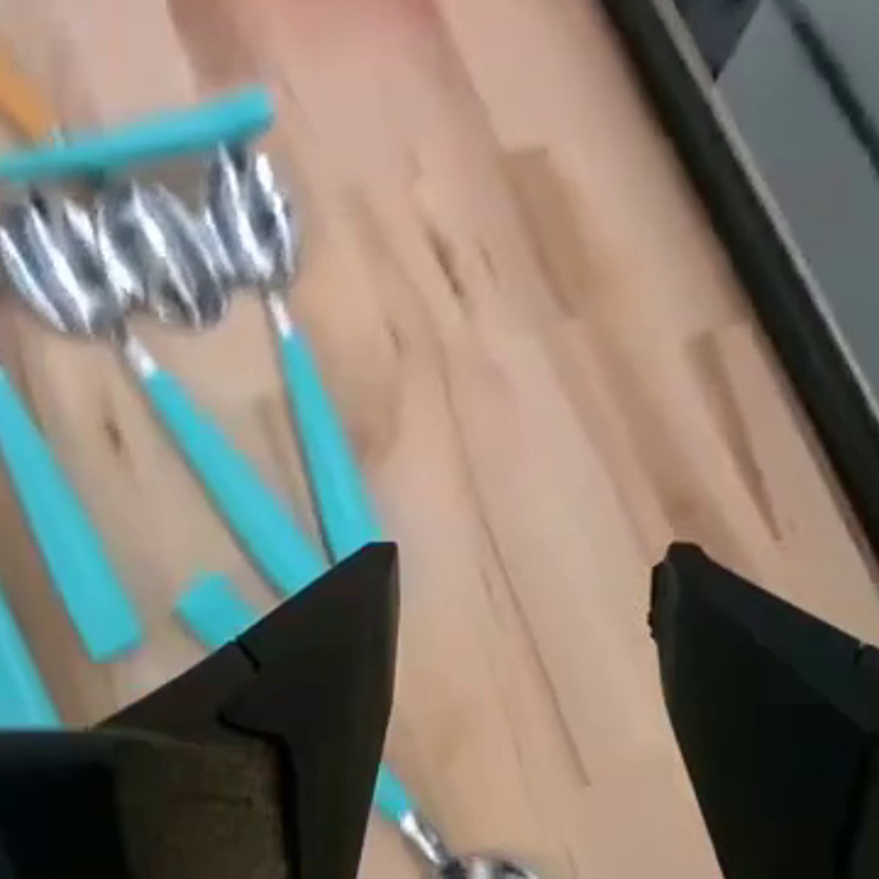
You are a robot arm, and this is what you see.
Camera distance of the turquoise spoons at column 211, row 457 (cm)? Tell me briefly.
30.0 centimetres from the camera.

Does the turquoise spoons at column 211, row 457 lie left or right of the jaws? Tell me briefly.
Left, as far as I can tell.

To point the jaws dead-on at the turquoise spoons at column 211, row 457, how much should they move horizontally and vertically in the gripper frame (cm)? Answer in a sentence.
It's 10.0 centimetres left and 5.5 centimetres down in the gripper's frame.

